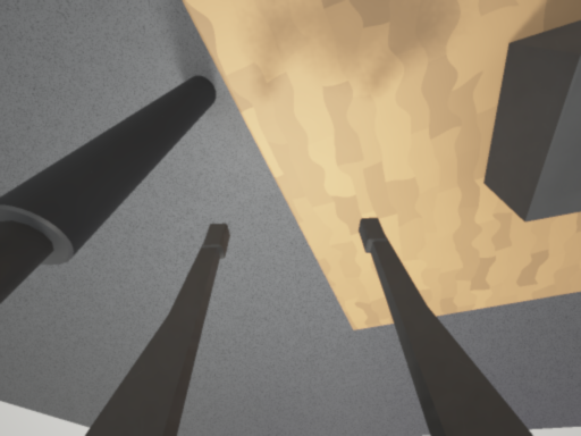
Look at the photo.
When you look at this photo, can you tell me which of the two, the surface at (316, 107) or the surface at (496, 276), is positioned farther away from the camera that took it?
the surface at (496, 276)

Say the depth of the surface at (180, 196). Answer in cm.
102.9cm

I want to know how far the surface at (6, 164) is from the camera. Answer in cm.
95.5cm

